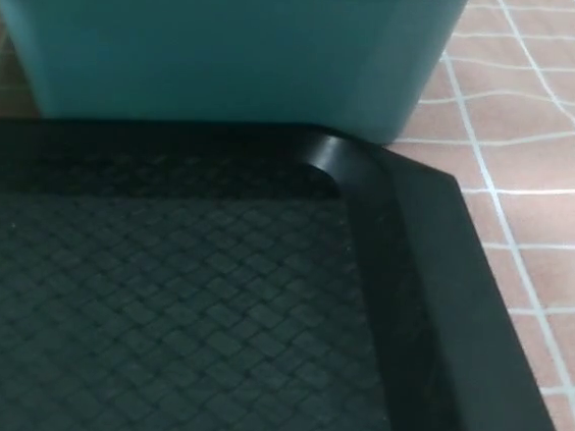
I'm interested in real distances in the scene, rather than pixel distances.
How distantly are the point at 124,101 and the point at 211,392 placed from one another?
0.548ft

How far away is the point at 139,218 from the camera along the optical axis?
1.238 feet

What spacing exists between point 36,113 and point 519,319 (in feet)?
0.813

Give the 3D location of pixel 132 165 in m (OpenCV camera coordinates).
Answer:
(-0.069, -0.022, 0.407)

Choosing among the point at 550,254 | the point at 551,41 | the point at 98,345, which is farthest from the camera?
the point at 551,41

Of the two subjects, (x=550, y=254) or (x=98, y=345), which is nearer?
(x=98, y=345)

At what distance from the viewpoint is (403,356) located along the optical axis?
0.311 m

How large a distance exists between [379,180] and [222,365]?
11.9 centimetres

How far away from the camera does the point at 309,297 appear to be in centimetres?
34.5

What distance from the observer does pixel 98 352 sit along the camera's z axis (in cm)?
31.6

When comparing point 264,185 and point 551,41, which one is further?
point 551,41

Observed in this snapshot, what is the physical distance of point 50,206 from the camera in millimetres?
380

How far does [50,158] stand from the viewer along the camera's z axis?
407 millimetres

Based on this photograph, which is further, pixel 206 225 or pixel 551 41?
pixel 551 41

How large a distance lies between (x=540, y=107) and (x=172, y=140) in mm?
196

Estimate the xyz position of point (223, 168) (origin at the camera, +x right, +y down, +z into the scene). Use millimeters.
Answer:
(-28, -21, 409)

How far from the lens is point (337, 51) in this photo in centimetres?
39.7

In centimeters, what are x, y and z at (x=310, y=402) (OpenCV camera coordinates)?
(0.8, 6.2, 30.3)

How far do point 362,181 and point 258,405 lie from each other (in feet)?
0.436

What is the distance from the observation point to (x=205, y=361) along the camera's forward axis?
0.315 meters

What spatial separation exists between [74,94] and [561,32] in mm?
308

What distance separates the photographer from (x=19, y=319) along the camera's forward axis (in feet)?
1.071

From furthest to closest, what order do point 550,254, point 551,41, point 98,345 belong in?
point 551,41 > point 550,254 > point 98,345
